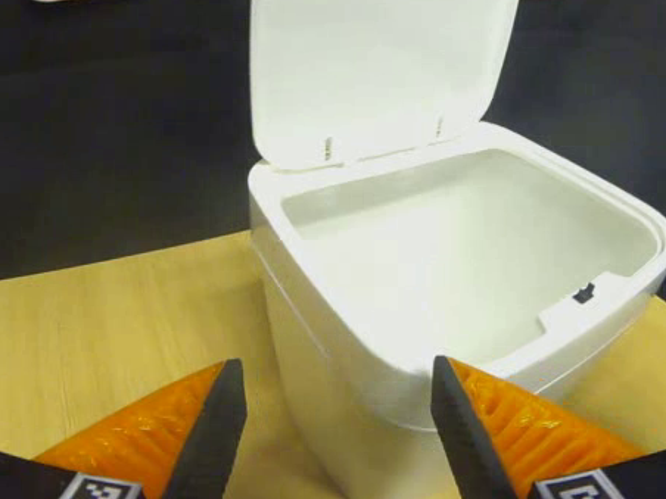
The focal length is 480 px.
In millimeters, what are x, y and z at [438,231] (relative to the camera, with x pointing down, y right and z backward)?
(-16, 91, -402)

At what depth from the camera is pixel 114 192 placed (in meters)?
0.484

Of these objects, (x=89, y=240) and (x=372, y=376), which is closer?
(x=372, y=376)

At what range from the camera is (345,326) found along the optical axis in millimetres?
182

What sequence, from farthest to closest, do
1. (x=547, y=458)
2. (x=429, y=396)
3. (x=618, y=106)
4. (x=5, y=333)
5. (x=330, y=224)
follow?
(x=618, y=106) → (x=5, y=333) → (x=330, y=224) → (x=429, y=396) → (x=547, y=458)

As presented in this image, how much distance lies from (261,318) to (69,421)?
25.6 centimetres

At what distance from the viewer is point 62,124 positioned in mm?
392

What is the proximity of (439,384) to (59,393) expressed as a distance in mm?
444

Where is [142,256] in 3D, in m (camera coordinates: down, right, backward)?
(0.018, -0.248, -0.582)

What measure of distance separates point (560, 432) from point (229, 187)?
0.506 metres

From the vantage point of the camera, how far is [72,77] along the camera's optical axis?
1.183 ft

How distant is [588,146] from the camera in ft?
2.312

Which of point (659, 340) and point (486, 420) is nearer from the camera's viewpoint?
point (486, 420)

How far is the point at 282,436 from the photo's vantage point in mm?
427

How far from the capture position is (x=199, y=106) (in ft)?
1.474

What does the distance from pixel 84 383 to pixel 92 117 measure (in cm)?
31.6

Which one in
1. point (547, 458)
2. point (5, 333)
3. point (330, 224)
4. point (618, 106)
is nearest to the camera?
point (547, 458)

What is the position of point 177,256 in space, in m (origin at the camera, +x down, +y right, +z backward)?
(0.016, -0.201, -0.592)

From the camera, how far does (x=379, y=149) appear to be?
0.307 meters

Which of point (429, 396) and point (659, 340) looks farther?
point (659, 340)

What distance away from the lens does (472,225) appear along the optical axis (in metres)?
0.390

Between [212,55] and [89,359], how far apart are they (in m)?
0.393

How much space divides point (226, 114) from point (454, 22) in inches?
11.33
